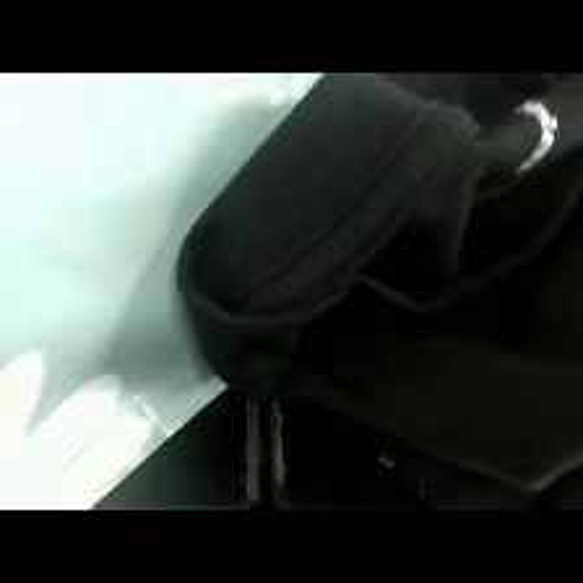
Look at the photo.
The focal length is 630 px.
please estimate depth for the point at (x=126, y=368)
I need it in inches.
6.2
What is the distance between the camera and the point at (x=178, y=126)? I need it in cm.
13.5
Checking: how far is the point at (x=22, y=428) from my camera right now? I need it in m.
0.144
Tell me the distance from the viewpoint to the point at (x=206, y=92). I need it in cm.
13.6
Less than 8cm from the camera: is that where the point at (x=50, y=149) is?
No.
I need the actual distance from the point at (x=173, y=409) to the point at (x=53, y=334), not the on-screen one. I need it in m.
0.047
